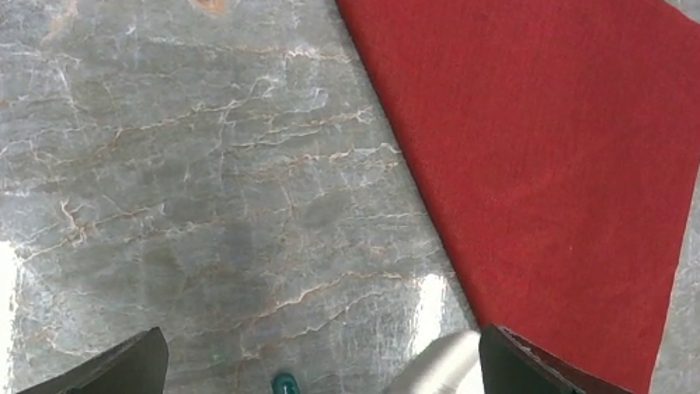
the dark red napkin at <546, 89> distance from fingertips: 34cm.
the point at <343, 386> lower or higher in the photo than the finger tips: Lower.
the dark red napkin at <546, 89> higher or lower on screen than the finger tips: Higher.
